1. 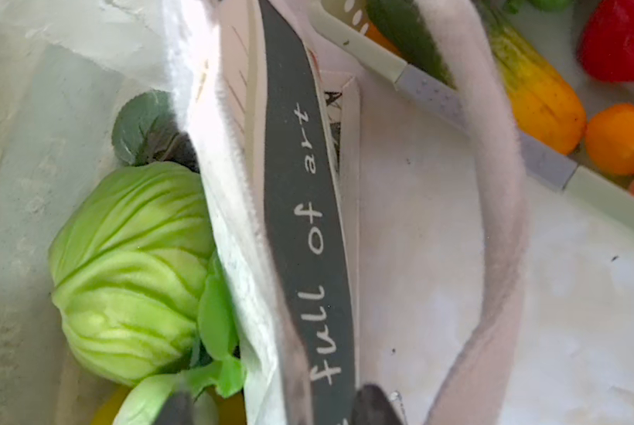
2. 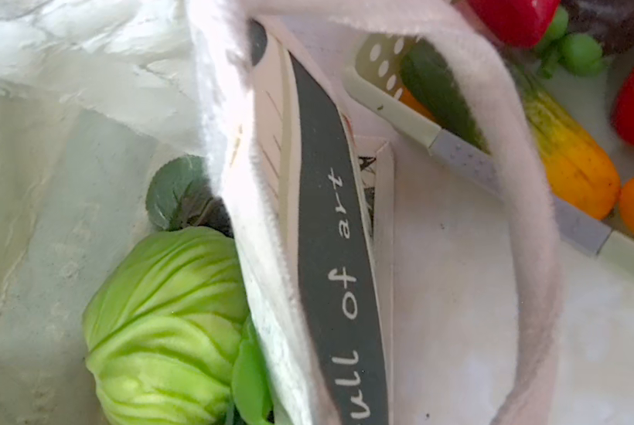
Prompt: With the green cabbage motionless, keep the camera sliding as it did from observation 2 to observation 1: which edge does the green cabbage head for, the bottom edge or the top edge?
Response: the top edge

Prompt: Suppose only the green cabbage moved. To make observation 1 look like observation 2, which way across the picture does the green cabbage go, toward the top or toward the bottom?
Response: toward the bottom

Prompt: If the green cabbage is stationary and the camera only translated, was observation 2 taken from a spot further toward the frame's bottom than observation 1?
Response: no

